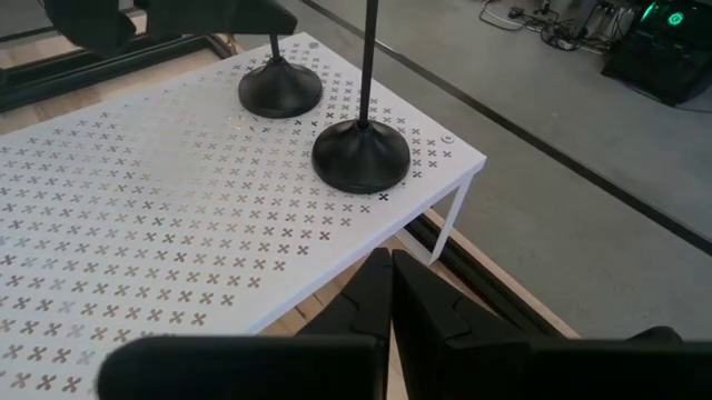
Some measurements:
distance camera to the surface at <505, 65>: 7ft
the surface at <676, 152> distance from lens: 6ft
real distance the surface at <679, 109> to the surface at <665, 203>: 3ft
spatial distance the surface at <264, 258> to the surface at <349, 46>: 8ft
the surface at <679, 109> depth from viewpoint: 7ft
